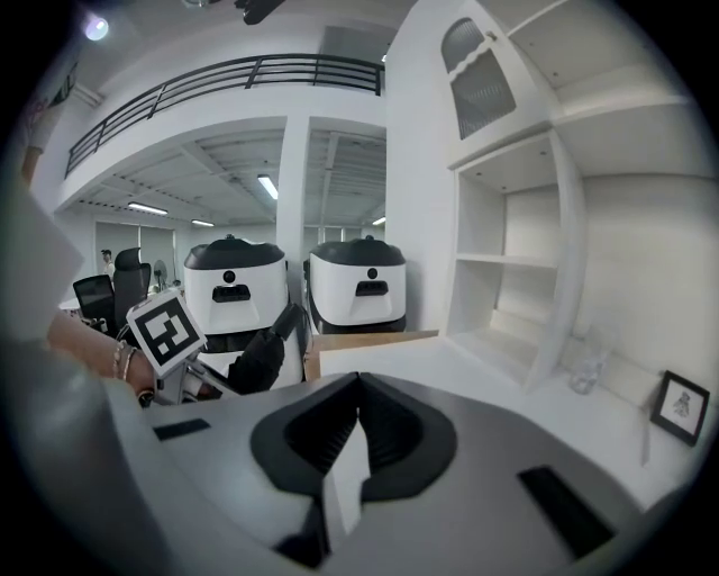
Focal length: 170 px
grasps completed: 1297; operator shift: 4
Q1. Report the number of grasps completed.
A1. 1297 grasps

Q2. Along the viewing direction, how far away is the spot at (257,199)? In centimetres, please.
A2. 379 cm.

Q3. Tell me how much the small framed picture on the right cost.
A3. Can't tell its price from the photo

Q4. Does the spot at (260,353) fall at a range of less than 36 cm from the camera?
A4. Yes.

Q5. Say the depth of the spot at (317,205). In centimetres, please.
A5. 443 cm.

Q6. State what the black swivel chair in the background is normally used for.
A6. Sitting at a desk

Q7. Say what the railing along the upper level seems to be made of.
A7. Black-painted metal

